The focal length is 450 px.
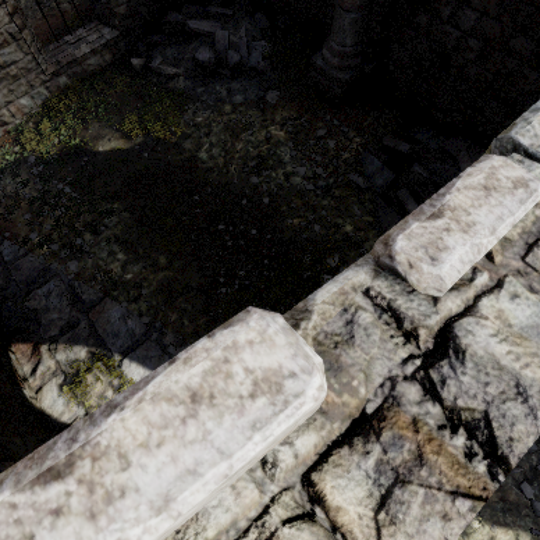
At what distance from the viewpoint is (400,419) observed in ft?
4.61

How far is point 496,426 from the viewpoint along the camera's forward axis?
4.56 feet

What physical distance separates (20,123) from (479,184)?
1115 cm

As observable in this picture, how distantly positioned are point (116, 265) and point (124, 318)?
109 cm

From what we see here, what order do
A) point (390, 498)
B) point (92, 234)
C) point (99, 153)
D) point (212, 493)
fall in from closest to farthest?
point (212, 493) → point (390, 498) → point (92, 234) → point (99, 153)

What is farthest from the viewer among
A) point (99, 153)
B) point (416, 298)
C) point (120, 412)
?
point (99, 153)

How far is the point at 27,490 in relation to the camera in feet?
2.84

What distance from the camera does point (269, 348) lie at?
0.99 m

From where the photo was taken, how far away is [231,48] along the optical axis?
9.93m

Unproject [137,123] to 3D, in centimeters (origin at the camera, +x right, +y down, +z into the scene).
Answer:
(-307, -340, 965)

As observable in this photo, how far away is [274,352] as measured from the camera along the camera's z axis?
99cm

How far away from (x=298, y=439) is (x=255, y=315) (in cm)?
50

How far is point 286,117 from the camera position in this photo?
31.8ft

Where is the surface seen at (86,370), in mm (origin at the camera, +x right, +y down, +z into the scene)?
(-3206, 1696, 7878)

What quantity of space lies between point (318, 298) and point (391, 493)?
0.58 metres

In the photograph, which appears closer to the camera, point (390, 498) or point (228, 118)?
point (390, 498)

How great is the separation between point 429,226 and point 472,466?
2.34 feet

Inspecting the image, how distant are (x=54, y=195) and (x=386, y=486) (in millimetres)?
9517

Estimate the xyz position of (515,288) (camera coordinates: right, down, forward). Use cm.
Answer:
(80, 5, 156)

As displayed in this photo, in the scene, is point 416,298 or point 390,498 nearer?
point 390,498

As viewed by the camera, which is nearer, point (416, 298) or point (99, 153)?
point (416, 298)

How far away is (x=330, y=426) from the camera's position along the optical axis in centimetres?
140

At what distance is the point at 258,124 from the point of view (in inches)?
380
